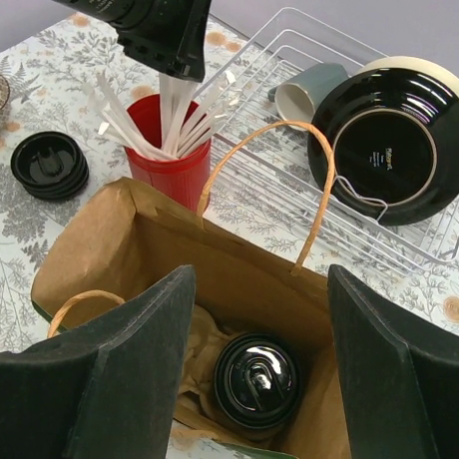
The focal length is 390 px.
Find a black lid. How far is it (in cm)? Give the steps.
Location: (49, 165)
Endpoints: (28, 138), (73, 195)
Size in pixels = √((73 - 28)² + (195 - 138)²) = 73 px
Physical size ≈ 9.7 cm
Depth = focal length × physical size / size in pixels = 390 × 9.7 / 73 = 51.8 cm
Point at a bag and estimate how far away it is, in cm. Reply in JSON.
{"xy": [131, 234], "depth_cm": 31.6}
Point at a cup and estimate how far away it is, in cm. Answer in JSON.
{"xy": [180, 179], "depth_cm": 46.8}
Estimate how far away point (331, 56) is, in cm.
70.1
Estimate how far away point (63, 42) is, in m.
0.713
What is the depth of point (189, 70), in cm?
35.8
